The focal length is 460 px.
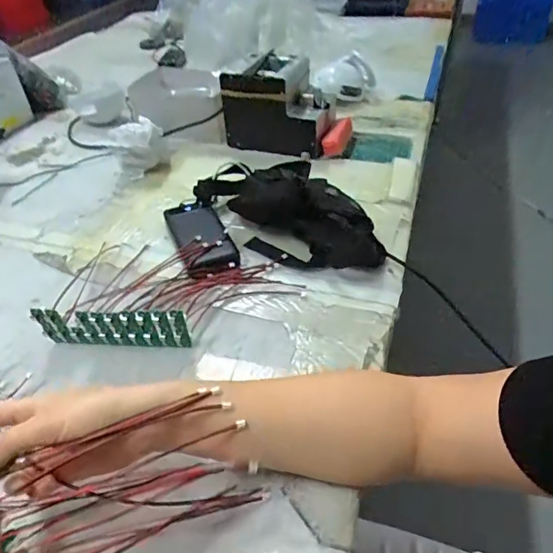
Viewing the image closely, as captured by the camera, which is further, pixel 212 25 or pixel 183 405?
pixel 212 25

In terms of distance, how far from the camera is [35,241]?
0.676 meters

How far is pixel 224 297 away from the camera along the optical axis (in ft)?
1.877

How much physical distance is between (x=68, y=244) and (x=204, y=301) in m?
0.245

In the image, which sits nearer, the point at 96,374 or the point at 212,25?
the point at 96,374

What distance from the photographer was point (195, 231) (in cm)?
66.6

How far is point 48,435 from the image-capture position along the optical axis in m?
0.326

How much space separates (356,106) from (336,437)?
85.3cm

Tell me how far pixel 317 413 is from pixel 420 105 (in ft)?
2.818

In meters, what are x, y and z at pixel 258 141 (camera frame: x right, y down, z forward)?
(-0.035, -0.259, 0.885)

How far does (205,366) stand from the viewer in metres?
0.509

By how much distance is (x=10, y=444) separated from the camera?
31.9cm

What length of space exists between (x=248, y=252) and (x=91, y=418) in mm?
355

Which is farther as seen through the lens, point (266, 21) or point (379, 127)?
point (266, 21)

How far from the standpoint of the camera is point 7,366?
51.3cm

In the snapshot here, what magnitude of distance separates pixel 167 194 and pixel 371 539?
60.5 centimetres

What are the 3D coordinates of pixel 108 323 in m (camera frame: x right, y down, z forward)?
(-0.177, 0.049, 0.486)

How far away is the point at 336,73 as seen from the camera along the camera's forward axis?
1.022m

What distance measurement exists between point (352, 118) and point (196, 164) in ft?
1.197

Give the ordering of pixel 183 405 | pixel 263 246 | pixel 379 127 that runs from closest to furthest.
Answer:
pixel 183 405 → pixel 263 246 → pixel 379 127

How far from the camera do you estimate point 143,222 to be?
71.0 cm

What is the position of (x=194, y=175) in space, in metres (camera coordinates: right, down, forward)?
(-0.144, -0.178, 0.817)

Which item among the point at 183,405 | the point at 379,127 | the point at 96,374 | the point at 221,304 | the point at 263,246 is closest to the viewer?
the point at 183,405
